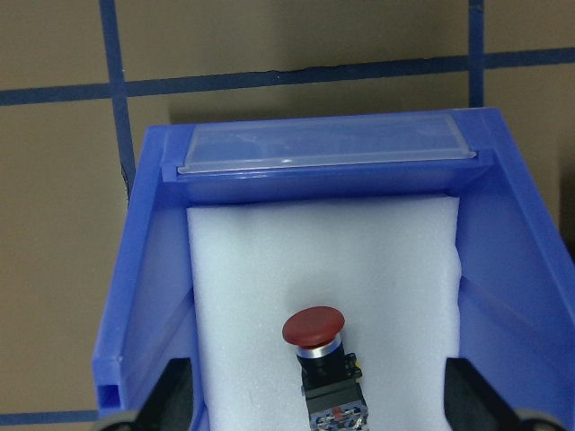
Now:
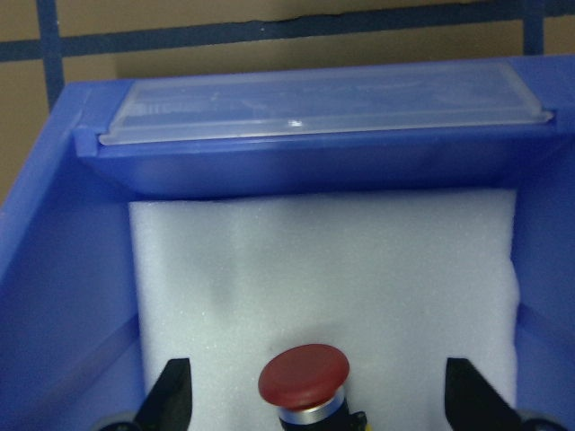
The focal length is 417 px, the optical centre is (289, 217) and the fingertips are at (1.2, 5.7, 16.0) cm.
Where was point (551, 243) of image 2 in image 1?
[483, 235]
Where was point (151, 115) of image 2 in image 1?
[210, 153]
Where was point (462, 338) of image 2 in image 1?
[422, 301]
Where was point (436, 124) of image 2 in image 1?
[401, 159]
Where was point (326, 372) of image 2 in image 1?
[329, 324]
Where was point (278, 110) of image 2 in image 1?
[297, 149]
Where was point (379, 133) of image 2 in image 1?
[364, 165]
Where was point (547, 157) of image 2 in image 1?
[476, 178]
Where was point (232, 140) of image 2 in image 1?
[266, 170]
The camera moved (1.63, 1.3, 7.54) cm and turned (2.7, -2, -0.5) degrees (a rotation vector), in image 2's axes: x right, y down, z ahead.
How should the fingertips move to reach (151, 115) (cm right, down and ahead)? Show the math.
Same point in image 1: (210, 153)
Lens distortion: small
Without the rotation = (210, 153) rotated by (-2.7, 2, 0.5) degrees = (226, 173)
Parallax in x = 226 − 151 = 75 px
Pixels from centre = 226 − 289 = -63 px
Depth = (focal length × move right − pixels from centre × move ahead) / parallax = (417 × 1.63 − (-63) × 7.54) / 75 = (679.71 − (-475.02)) / 75 = 1154.73 / 75 = 15.4 cm
Right of the camera = (x − centre x) × depth / focal length = (151 − 289) × 15.4 / 417 = -5.1 cm
Down from the camera = (y − centre y) × depth / focal length = (115 − 217) × 15.4 / 417 = -3.8 cm
From the fingertips = (right, down, depth) − fingertips = (-5.1, -3.8, 15.4) − (1.2, 5.7, 16.0) = (-6.3, -9.5, -0.6) cm
If I closed now, would that point be between the fingertips? no
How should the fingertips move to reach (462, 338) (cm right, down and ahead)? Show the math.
Same point in image 1: (422, 301)
Lens distortion: small
Without the rotation = (422, 301) rotated by (-2.7, 2, 0.5) degrees = (439, 324)
Parallax in x = 439 − 462 = -23 px
Pixels from centre = 439 − 289 = 150 px
Depth = (focal length × move right − pixels from centre × move ahead) / parallax = (417 × 1.63 − 150 × 7.54) / (-23) = (679.71 − 1131) / (-23) = -451.29 / (-23) = 19.6 cm
Right of the camera = (x − centre x) × depth / focal length = (462 − 289) × 19.6 / 417 = 8.1 cm
Down from the camera = (y − centre y) × depth / focal length = (338 − 217) × 19.6 / 417 = 5.7 cm
From the fingertips = (right, down, depth) − fingertips = (8.1, 5.7, 19.6) − (1.2, 5.7, 16.0) = (6.9, 0.0, 3.6) cm
If I closed now, would that point be between the fingertips? no
